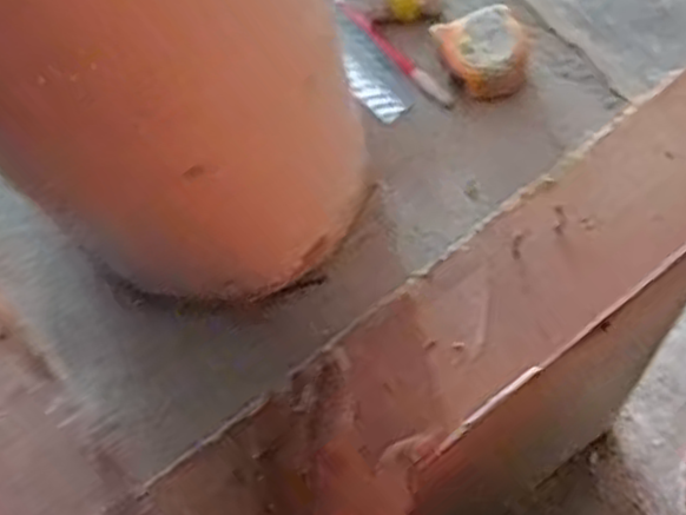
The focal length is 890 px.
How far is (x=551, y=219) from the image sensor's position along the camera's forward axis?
1.989 feet

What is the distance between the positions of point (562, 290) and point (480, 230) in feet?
0.23

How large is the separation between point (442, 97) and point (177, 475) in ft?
1.08

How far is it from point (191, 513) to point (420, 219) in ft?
0.84

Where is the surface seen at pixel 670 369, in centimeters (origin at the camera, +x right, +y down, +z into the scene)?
(51.6, 17.6, 134.2)

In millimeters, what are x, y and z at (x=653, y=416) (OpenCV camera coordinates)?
(489, 251, 1339)

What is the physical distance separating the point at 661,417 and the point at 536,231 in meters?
0.86

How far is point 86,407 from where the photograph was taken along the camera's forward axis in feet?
2.05

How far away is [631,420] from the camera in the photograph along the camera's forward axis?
134.4 centimetres

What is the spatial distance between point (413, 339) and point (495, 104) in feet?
0.62

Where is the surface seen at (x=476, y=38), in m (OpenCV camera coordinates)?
(0.098, -0.160, 0.651)

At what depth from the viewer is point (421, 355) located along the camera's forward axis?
59.6cm

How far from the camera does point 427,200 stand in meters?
0.65

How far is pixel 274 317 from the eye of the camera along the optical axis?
64.7 cm

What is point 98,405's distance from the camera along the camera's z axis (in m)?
0.62

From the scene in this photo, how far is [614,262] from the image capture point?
0.60m

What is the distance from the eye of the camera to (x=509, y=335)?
59.8 cm

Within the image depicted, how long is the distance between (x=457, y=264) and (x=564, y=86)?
0.533ft
